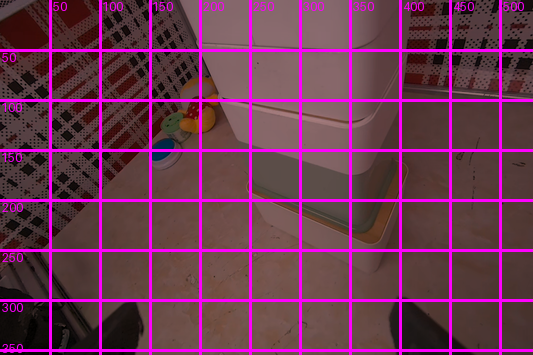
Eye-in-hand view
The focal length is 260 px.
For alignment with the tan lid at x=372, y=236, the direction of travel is right.
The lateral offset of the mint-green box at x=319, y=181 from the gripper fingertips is 67 mm right.
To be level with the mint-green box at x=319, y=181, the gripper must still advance 198 mm.
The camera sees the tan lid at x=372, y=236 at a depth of 314 mm.
